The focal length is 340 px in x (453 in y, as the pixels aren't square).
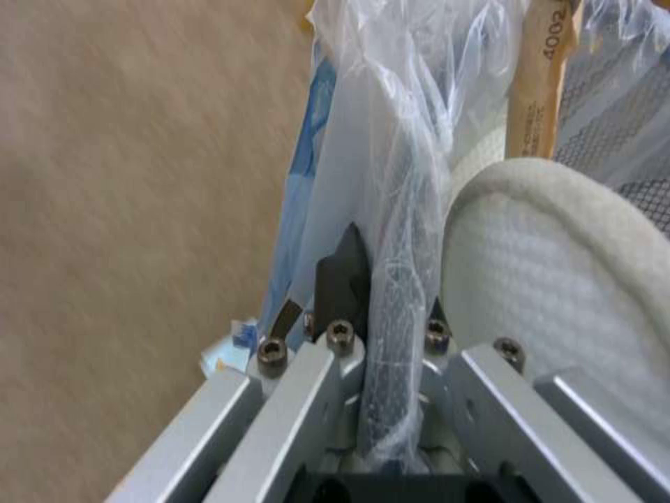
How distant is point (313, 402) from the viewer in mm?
77

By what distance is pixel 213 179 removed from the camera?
48.6cm

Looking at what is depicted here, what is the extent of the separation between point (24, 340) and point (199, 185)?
0.752ft

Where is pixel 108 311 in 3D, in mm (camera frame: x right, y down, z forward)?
(-256, 48, 380)

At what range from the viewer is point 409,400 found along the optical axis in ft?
0.308

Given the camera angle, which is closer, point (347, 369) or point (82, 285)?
point (347, 369)

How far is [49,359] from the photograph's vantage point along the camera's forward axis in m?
0.344

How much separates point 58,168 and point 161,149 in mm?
116

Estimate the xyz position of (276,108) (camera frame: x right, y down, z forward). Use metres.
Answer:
(-0.101, -0.187, 0.577)

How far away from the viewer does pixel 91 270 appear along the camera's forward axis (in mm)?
385

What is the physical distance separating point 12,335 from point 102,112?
0.229 meters

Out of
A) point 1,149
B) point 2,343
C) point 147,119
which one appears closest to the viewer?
point 2,343

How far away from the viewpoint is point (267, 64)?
59.9cm

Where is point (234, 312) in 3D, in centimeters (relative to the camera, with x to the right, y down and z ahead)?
(-13.1, 5.6, 44.5)

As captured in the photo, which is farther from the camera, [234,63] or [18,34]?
[234,63]

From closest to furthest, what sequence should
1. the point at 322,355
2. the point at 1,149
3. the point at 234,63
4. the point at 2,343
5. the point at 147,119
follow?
the point at 322,355 < the point at 2,343 < the point at 1,149 < the point at 147,119 < the point at 234,63

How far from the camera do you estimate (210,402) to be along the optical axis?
3.05 inches

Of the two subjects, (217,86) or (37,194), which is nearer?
(37,194)

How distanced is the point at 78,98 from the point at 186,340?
11.01 inches

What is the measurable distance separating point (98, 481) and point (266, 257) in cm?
26.5

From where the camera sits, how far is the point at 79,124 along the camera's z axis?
0.428m

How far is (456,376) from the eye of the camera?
0.089 meters

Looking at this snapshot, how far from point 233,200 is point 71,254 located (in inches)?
7.75
